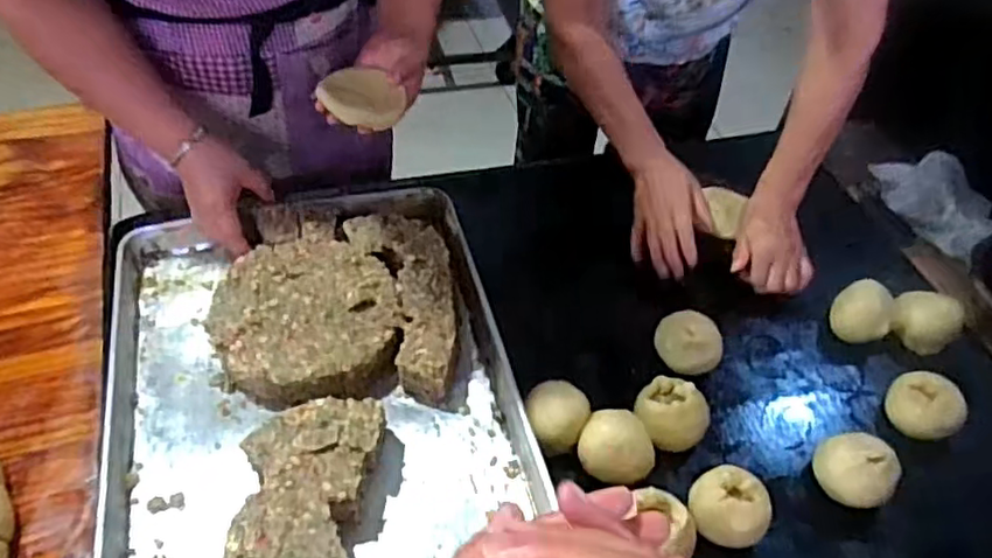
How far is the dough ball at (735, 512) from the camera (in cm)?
71.4
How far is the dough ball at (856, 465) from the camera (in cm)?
74.6
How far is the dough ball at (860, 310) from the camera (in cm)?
88.7
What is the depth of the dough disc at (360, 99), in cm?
81.2
